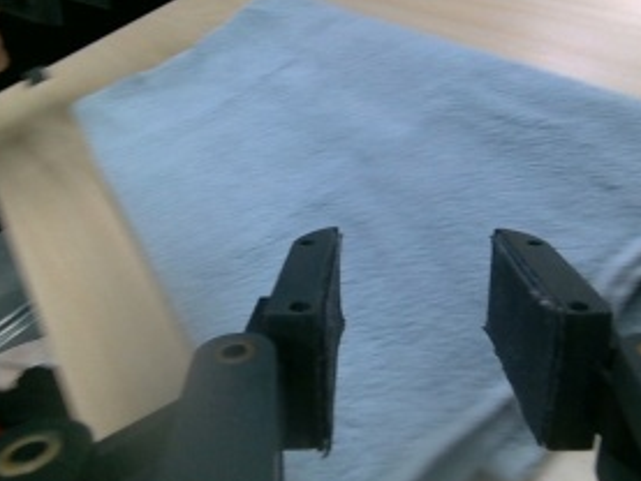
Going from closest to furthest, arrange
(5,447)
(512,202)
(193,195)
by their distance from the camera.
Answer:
(5,447) < (512,202) < (193,195)

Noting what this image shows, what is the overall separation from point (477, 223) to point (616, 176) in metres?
0.065

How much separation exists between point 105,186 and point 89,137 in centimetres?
7.7

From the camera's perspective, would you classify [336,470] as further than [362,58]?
No

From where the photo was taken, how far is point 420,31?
360mm

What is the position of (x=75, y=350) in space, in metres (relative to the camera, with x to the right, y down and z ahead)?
(-0.117, 0.053, 0.254)

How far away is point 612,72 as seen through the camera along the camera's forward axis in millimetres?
262

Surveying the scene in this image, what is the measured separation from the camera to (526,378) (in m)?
0.079

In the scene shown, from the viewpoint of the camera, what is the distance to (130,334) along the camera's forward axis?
9.80 inches

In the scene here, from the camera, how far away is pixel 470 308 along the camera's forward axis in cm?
19.3

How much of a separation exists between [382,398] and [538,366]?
0.382ft

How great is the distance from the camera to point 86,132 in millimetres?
409

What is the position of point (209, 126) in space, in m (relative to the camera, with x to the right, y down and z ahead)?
(-0.076, -0.080, 0.360)

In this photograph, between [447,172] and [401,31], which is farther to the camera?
[401,31]

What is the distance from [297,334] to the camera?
75 mm

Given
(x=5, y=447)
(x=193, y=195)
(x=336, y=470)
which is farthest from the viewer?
(x=193, y=195)

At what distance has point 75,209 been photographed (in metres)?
0.343

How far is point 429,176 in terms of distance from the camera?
25.0 cm

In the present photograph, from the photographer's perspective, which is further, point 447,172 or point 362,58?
point 362,58

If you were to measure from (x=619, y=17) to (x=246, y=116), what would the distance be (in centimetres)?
25.0

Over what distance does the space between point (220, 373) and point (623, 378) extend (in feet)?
0.172

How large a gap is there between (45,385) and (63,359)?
9.4 centimetres

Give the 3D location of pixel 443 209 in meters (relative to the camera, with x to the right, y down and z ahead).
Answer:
(0.058, -0.015, 0.232)
